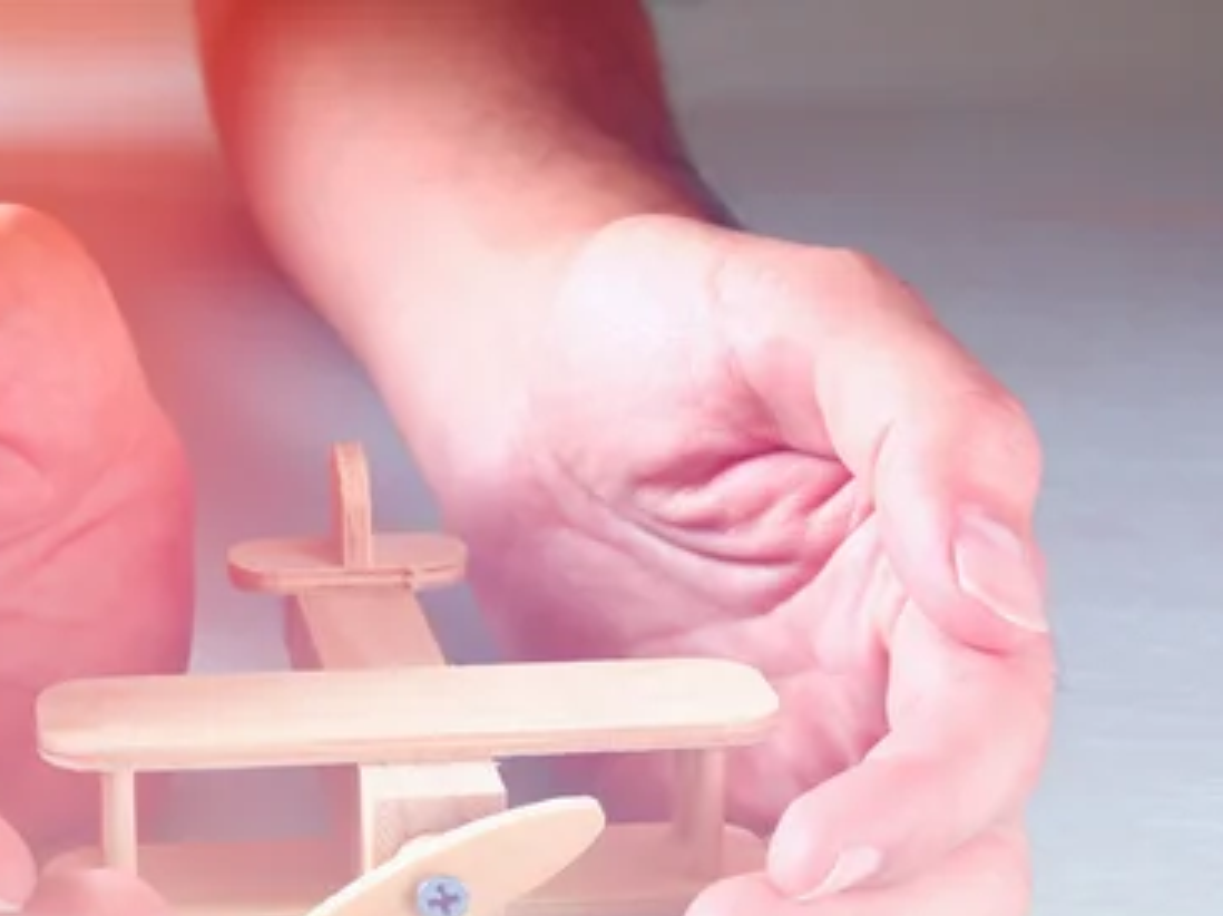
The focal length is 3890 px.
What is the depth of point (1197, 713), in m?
0.782
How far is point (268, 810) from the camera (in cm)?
73.8
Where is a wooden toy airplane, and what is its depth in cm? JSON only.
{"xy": [412, 780], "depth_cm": 62.7}
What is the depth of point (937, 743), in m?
0.633
